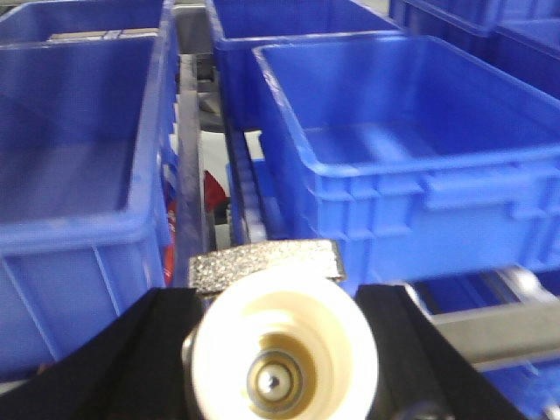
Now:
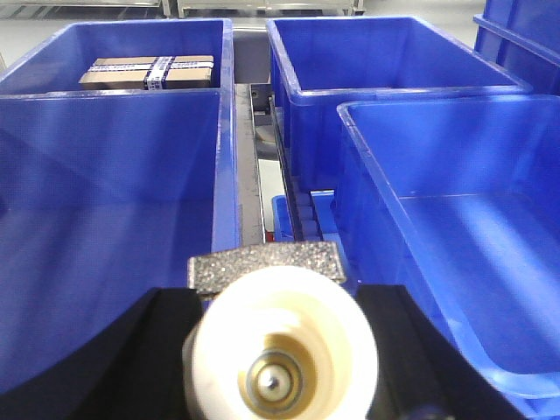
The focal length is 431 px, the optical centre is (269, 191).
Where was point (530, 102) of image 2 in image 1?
[408, 42]
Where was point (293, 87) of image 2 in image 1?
[218, 36]
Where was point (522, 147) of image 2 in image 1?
[408, 81]
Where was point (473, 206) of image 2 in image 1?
[373, 132]
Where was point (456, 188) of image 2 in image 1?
[359, 118]
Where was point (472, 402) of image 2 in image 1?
on the gripper
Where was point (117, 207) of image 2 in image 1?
[76, 145]
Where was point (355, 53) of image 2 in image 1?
[285, 24]
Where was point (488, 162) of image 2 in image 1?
[382, 95]
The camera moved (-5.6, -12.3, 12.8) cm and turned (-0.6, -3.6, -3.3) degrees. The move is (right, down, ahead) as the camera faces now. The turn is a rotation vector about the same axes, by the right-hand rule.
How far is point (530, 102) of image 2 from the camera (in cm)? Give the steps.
In image 1: (408, 42)
Lens distortion: small
Corrected for the turn = (408, 42) rotated by (0.6, 3.6, 3.3) degrees = (448, 43)
Parallax in x = 448 - 530 = -82 px
Pixels from centre = 448 - 269 = 179 px
Depth = (focal length * move right - pixels from centre * move ahead) / parallax = (431 * (-5.6) - 179 * 12.8) / (-82) = (-2413.6 - 2291.2) / (-82) = -4704.8 / (-82) = 57.4 cm
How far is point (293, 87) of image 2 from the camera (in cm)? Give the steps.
In image 1: (218, 36)
Lens distortion: small
Corrected for the turn = (218, 36) rotated by (0.6, 3.6, 3.3) degrees = (254, 30)
Parallax in y = 30 - 87 = -57 px
Pixels from centre = 30 - 191 = -161 px
Depth = (focal length * move down - pixels from centre * move ahead) / parallax = (431 * (-12.3) - (-161) * 12.8) / (-57) = (-5301.3 - (-2060.8)) / (-57) = -3240.5 / (-57) = 56.9 cm
